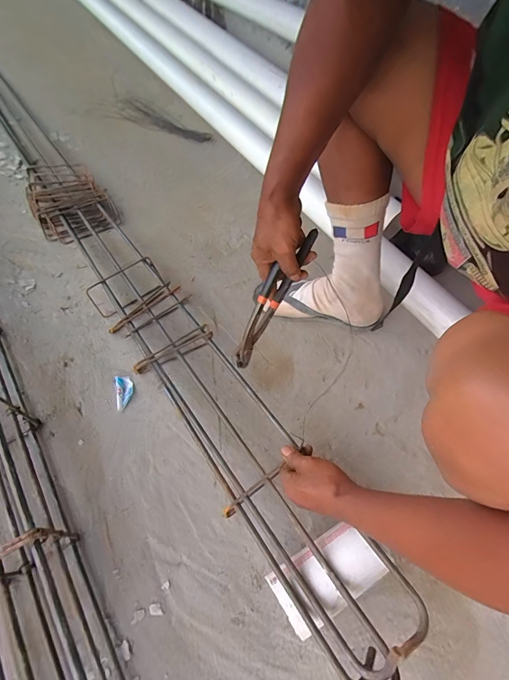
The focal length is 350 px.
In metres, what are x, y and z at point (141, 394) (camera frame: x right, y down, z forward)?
(-0.202, 0.096, 0.615)

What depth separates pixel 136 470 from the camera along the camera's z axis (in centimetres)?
55.2

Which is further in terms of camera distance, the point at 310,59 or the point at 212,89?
the point at 212,89

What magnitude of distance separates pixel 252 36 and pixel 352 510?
5.010 feet

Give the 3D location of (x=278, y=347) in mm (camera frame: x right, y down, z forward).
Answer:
(46, 13, 684)

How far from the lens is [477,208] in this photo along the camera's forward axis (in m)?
0.251

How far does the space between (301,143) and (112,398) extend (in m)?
0.499

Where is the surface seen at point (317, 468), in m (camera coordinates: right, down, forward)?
(0.078, 0.159, 0.438)

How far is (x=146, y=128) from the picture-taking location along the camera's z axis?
3.385 feet

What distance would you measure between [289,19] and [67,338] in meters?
1.277

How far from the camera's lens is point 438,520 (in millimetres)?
297

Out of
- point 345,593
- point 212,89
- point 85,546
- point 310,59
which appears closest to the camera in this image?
point 310,59

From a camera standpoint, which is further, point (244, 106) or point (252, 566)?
point (244, 106)

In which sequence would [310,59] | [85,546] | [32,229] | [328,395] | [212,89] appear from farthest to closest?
1. [212,89]
2. [32,229]
3. [328,395]
4. [85,546]
5. [310,59]

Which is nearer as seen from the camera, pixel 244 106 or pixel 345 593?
pixel 345 593

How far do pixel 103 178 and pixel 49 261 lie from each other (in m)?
0.286

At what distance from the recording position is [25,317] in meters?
0.680

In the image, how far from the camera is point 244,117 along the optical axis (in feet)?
3.336

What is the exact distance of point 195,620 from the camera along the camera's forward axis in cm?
46.7

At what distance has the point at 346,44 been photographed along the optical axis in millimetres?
314

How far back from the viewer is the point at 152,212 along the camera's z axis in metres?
0.855

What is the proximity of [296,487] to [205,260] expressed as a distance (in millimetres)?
536

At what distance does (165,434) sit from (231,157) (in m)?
0.803
